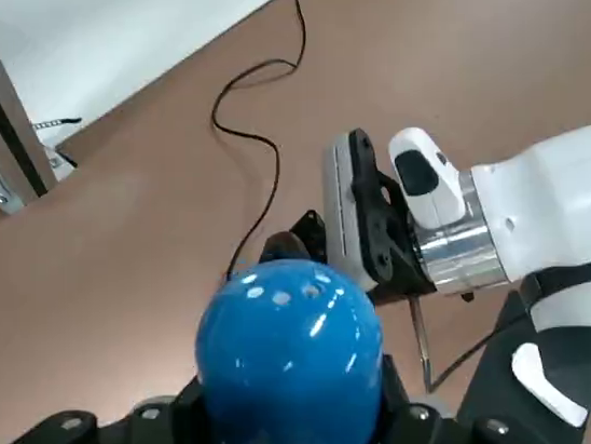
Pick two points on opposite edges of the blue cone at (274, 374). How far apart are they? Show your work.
Real size ≈ 5.2 cm
Opposite edges: (197, 370), (381, 380)
Size in the image = √((381 − 197)² + (380 − 370)²) = 184 px
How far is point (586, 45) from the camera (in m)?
0.875
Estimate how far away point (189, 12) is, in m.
0.567
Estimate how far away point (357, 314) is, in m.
0.117
